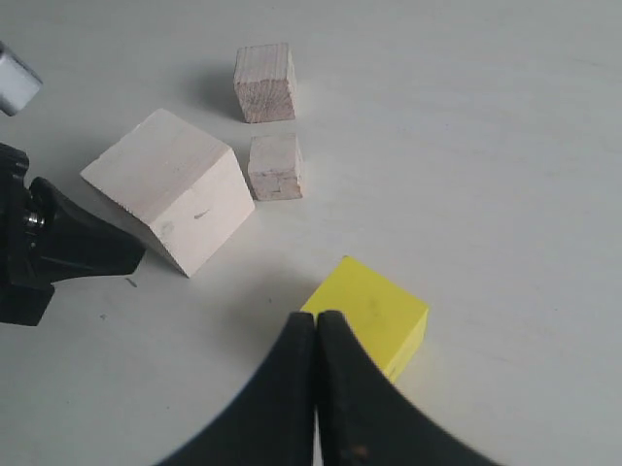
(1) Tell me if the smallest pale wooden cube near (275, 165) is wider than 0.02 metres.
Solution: Yes.
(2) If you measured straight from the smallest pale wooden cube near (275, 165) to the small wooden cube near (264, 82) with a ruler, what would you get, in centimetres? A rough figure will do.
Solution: Roughly 9 centimetres.
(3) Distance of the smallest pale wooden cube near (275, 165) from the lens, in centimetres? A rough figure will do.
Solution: I'd say 38 centimetres.
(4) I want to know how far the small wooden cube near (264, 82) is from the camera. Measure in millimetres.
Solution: Approximately 420 millimetres.
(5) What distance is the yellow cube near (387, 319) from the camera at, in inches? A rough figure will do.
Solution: Somewhere near 11 inches.
